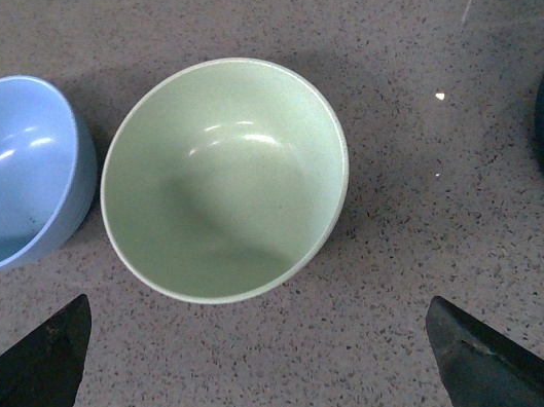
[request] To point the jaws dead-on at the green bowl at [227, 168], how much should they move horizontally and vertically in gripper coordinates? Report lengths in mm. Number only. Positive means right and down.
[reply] [-1, 37]
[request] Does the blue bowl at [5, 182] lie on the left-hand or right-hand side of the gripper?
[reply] left
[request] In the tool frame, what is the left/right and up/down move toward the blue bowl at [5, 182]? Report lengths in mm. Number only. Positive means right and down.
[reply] [-171, 67]
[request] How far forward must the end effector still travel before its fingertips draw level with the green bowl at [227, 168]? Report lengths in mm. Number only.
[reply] 168
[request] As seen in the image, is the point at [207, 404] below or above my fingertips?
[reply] below
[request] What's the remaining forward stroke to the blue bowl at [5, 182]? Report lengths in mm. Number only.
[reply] 208
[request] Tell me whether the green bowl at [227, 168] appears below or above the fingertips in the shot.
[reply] above
